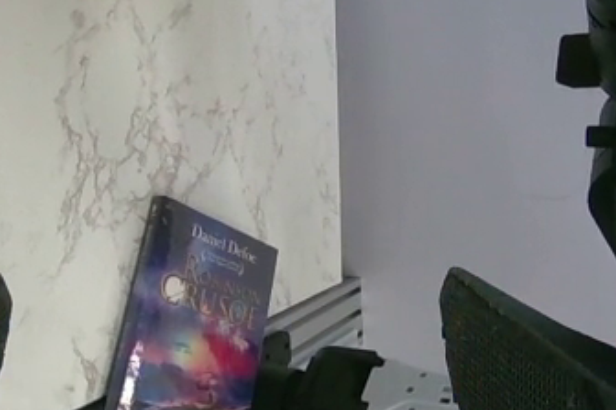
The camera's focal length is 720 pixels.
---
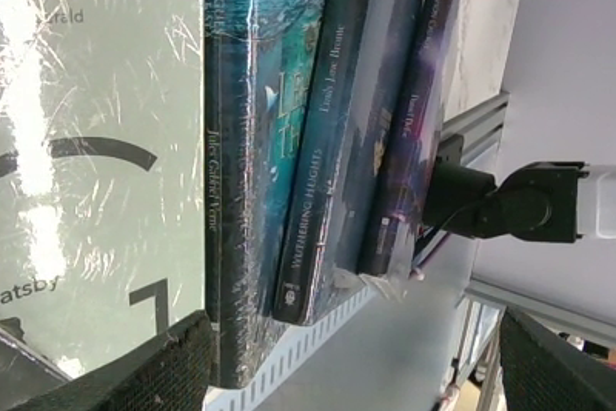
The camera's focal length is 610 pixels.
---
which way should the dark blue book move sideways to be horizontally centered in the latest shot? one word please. Left
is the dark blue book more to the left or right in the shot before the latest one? Left
